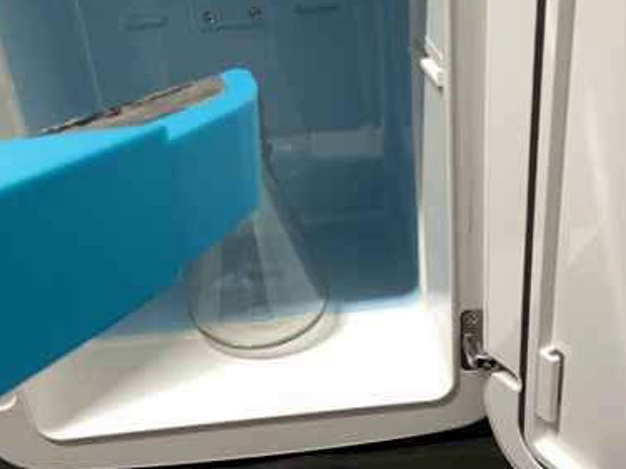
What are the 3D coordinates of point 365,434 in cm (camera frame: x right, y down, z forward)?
(2.8, 10.6, 38.1)

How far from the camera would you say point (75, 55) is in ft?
1.54

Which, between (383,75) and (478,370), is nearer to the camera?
(478,370)

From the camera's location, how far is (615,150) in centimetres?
24.4

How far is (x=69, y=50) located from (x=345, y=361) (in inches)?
10.27

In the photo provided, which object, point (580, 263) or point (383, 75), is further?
point (383, 75)

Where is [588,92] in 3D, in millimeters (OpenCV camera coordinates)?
(94, -49, 247)

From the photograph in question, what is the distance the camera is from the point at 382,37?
495mm

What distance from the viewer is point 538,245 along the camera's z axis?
28.5 cm

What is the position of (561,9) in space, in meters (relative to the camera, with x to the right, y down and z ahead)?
(0.084, -0.076, 0.244)

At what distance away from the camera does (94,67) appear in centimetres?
48.7

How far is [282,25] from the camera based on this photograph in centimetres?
49.0

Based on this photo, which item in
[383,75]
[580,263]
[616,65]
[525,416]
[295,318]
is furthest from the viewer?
[383,75]

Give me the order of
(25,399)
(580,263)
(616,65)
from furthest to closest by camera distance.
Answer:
(25,399) → (580,263) → (616,65)

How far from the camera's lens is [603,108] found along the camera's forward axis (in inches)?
9.58

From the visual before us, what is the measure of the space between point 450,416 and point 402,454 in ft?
0.11

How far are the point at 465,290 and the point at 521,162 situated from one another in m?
0.08

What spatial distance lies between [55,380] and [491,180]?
0.25m

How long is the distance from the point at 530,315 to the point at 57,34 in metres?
0.32

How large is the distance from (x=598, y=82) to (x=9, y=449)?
329 mm

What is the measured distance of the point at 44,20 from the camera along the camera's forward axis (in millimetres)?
427

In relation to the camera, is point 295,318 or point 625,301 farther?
point 295,318

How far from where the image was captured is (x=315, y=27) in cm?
49.1
